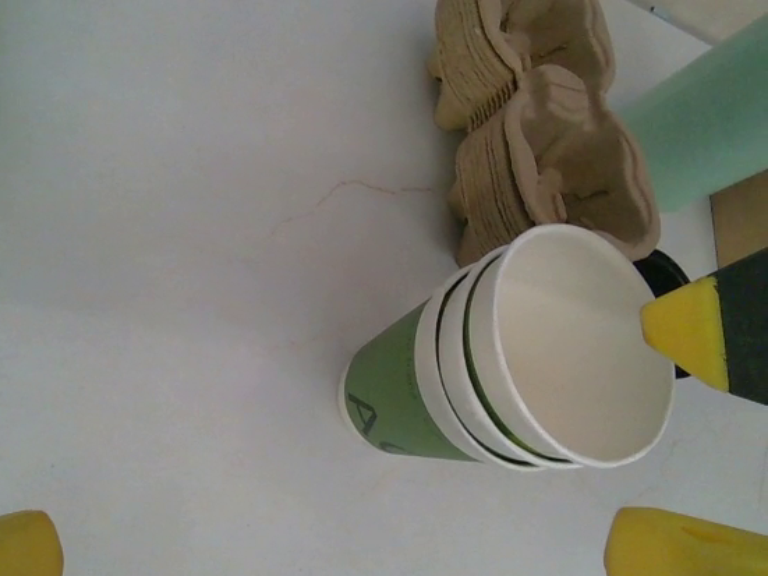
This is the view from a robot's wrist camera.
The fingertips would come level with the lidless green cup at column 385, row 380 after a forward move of 14 cm.
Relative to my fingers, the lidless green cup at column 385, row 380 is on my right.
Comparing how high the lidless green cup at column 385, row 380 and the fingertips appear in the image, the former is higher.
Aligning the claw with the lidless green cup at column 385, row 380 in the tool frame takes 3 cm right and 5 cm down.
